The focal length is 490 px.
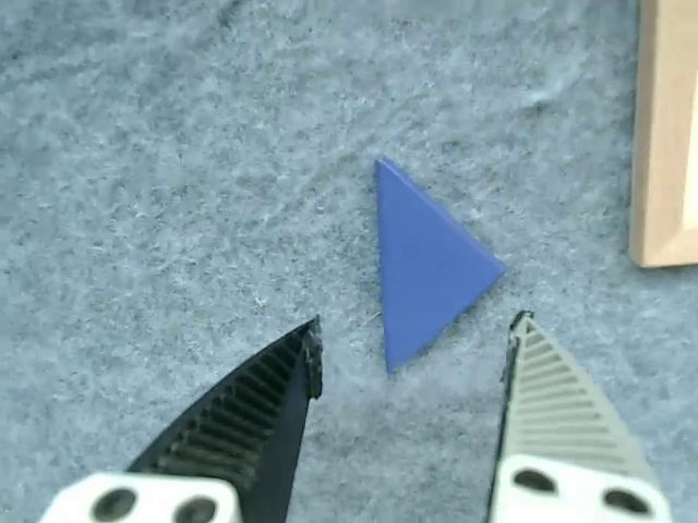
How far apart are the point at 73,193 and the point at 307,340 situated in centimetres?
8.6

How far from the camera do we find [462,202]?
138 millimetres

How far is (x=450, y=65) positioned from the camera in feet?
0.416

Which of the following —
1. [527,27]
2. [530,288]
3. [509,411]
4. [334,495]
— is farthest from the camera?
[334,495]

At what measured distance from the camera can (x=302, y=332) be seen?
0.122m

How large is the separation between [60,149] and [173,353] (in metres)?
0.070

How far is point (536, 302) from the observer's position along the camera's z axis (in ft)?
0.479

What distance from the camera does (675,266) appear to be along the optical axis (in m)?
0.139

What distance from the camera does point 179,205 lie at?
0.477ft

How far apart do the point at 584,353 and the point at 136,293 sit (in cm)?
14.0

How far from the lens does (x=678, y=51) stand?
113mm

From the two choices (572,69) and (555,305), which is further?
(555,305)

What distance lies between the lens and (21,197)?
5.88 inches

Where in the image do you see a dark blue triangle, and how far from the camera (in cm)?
(424, 263), 14.0 cm

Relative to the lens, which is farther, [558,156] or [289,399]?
[558,156]

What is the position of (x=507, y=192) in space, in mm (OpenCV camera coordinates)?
(44, -19, 136)

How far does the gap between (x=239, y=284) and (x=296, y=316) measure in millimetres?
20

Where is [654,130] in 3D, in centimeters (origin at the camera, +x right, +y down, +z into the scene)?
(7.4, -3.2, 11.9)
